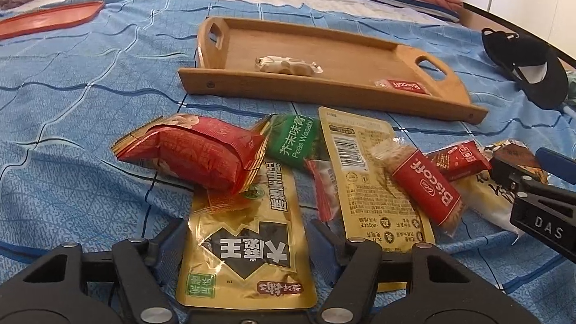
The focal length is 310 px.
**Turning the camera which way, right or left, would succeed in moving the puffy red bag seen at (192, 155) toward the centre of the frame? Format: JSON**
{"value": "left"}

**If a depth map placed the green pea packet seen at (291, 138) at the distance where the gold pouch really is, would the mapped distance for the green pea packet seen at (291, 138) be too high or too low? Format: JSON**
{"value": "too low"}

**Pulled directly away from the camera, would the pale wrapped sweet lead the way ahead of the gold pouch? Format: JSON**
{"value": "yes"}

